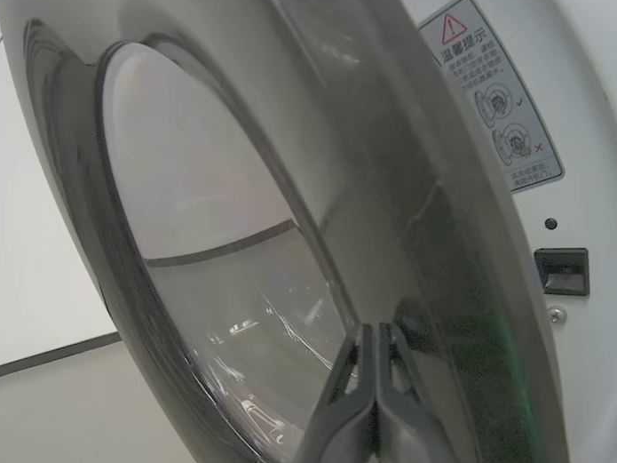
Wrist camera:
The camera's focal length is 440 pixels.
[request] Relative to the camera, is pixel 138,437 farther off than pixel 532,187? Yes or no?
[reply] Yes.
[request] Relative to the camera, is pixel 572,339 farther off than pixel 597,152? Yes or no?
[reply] Yes.
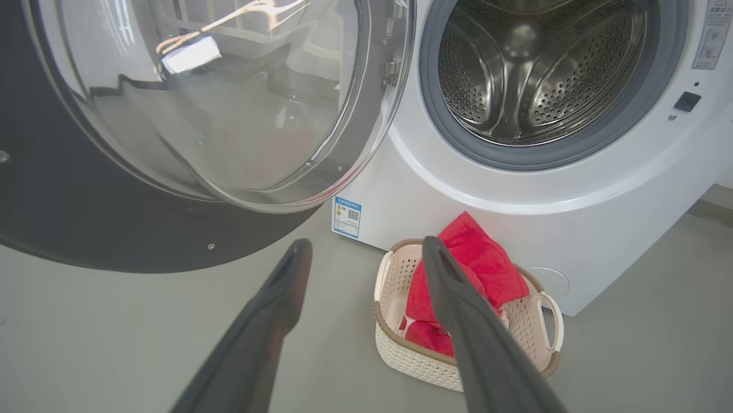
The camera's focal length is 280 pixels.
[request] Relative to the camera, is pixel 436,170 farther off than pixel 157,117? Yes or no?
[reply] Yes.
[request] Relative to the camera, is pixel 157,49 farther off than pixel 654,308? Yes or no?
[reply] No.
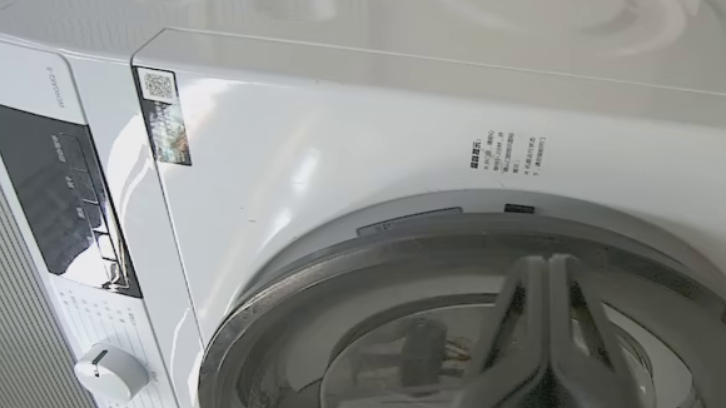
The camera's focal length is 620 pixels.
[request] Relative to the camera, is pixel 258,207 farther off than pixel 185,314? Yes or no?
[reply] No.
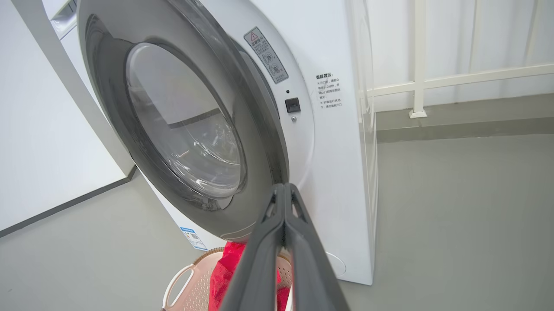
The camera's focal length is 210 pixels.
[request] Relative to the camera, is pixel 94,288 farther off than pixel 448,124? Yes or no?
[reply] No.
